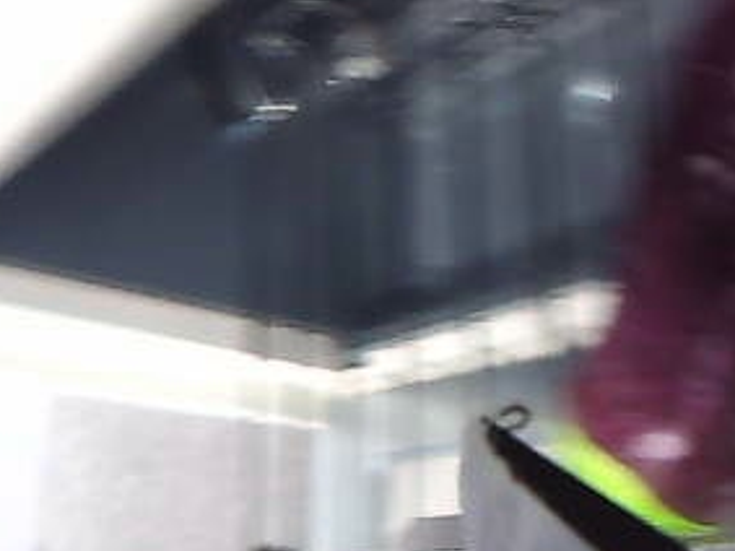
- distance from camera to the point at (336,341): 13.0 inches
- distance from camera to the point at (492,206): 12.0 inches
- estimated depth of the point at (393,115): 13.5 inches
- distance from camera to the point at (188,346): 12.5 inches
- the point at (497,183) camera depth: 12.0 inches
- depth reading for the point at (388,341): 12.6 inches
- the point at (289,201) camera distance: 13.7 inches
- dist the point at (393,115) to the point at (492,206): 2.1 inches
